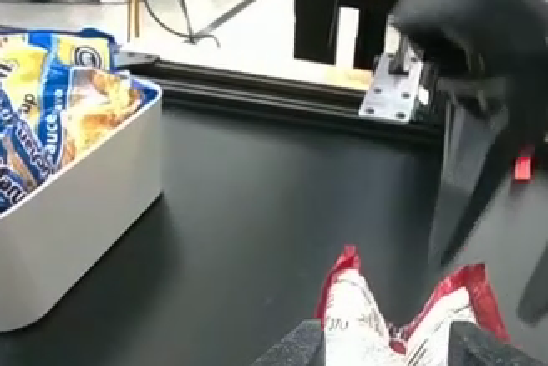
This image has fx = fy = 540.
Q1. Should the TCP slide left or right to align with the white bin at (2, 266)?
A1. left

Q2. What's the forward offset of the white bin at (2, 266) from the fingertips along the tool axis (mm)? A rough figure will do.
A2. 161

